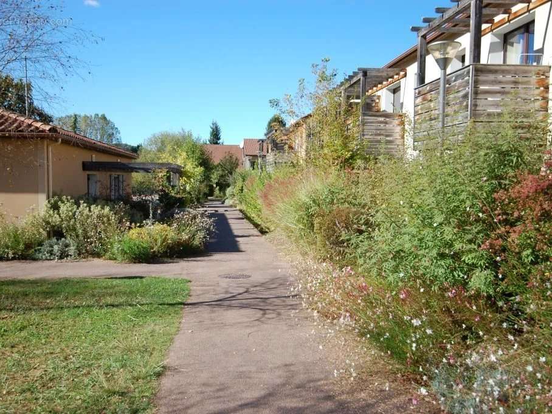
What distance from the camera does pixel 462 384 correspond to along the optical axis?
12.4 feet

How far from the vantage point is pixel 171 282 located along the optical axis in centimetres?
943

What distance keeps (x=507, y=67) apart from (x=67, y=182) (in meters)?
12.1

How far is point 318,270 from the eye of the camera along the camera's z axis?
7.72m

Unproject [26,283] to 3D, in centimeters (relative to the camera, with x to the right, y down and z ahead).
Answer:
(-449, 138, 914)

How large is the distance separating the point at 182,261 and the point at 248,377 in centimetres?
757

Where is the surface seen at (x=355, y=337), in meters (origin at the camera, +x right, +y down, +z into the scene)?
(0.84, 1.36, 5.31)

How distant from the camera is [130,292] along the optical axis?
844 centimetres

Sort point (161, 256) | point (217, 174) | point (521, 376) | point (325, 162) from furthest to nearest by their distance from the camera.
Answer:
point (217, 174) → point (325, 162) → point (161, 256) → point (521, 376)

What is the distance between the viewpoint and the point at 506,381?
352 centimetres

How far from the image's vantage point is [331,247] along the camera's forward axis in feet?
33.7

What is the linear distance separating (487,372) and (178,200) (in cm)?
2576

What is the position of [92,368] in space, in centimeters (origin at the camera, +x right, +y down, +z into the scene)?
(-181, 159, 500)

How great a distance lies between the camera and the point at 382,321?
4.83m

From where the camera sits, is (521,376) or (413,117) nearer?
(521,376)

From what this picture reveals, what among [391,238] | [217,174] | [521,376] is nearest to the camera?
[521,376]

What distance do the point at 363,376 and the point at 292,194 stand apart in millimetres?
9447

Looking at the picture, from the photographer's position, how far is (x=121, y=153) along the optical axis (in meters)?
22.2

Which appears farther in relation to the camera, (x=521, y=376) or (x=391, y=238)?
(x=391, y=238)

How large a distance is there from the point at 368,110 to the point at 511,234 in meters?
14.6

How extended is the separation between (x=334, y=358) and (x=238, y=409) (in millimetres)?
1523

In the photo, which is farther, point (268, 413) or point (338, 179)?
point (338, 179)

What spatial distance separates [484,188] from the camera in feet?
16.7
